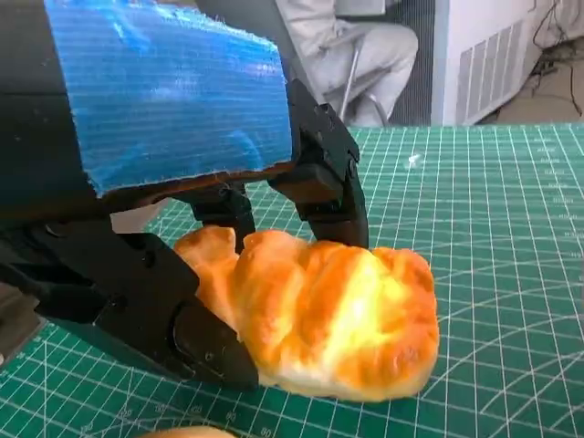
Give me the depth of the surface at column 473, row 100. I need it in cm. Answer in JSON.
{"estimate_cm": 138.1}

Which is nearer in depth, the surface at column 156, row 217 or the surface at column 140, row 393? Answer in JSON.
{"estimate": "surface at column 140, row 393"}

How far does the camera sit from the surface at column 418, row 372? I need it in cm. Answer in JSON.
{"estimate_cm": 11.0}

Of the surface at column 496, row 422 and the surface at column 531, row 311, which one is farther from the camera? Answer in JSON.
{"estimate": "surface at column 531, row 311"}

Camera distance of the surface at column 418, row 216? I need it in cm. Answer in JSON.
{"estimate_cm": 21.2}

